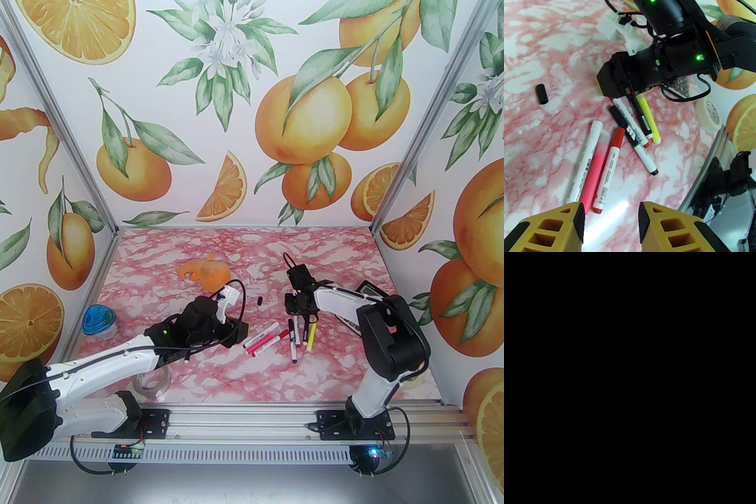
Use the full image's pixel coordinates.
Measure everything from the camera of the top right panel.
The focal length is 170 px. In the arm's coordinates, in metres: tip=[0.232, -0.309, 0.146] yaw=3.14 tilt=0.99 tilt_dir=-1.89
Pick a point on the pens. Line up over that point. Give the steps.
Pens: pixel (608, 165)
Spot straight below the gripper: (559, 200)
Offset right in the picture ≈ 0.070 m
Offset up in the picture ≈ 0.055 m
Picture right, in the arm's axes = (cos(yaw), sin(yaw)) = (cos(3.14), sin(3.14)) = (-1.000, 0.002)
Picture up, in the arm's axes = (-sin(yaw), cos(yaw)) = (-0.002, -1.000)
Move = offset right * picture right + offset up * picture up = 0.070 * (-1.000, 0.002) + 0.055 * (-0.002, -1.000) = (-0.070, -0.055) m
Goal = tip + move = (0.232, -0.309) + (-0.070, -0.055) = (0.162, -0.364) m
Distance to move = sqrt((-0.070)^2 + (-0.055)^2) = 0.089 m
Lined up to begin with (within 0.02 m)? 0.089 >= 0.02, so no
